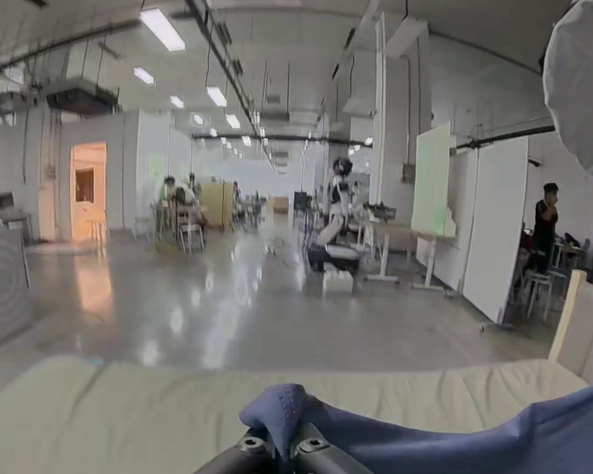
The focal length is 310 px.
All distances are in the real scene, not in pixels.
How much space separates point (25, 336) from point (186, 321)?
1380mm

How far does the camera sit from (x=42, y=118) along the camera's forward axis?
4957 mm

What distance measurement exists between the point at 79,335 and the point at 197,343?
0.968 metres

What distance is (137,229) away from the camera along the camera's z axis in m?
5.963

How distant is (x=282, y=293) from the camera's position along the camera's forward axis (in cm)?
323.1

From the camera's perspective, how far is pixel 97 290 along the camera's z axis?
2.911 m

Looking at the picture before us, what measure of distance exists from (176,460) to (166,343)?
1646mm

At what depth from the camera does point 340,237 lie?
4.300 m

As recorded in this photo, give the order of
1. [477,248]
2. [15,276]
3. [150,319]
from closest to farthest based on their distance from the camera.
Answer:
1. [15,276]
2. [150,319]
3. [477,248]

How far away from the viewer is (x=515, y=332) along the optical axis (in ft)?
7.891

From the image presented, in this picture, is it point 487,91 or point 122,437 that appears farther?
point 487,91

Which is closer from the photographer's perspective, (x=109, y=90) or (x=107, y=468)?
(x=107, y=468)

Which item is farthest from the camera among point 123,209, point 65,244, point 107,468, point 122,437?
point 123,209

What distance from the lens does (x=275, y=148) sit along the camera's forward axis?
271.38 inches

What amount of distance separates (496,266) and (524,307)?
3.786 ft

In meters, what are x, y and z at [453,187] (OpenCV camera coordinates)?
(2.041, -0.710, 3.729)

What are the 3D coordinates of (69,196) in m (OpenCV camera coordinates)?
(-4.976, -1.097, 5.640)

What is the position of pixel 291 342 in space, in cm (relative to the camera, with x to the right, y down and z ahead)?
(-3.4, 75.5, 213.2)

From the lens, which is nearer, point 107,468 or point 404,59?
point 107,468

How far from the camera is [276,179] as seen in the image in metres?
6.972

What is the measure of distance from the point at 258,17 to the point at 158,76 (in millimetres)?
2527

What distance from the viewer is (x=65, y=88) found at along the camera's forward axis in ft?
14.663

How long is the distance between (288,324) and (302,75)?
6355mm
